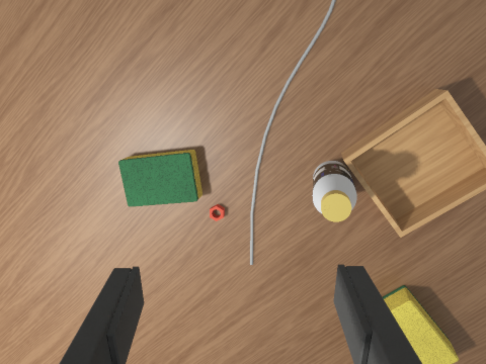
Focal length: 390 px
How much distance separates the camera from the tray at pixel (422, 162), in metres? Roughly 0.480m
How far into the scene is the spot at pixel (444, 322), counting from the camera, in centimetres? Roughly 53.2cm
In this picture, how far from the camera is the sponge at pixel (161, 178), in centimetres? Roughly 51.9cm
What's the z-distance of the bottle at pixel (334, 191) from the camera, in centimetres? Roughly 40.0cm
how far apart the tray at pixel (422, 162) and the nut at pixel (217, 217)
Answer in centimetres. Roughly 27.1cm
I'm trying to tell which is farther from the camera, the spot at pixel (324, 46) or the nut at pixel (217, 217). The nut at pixel (217, 217)
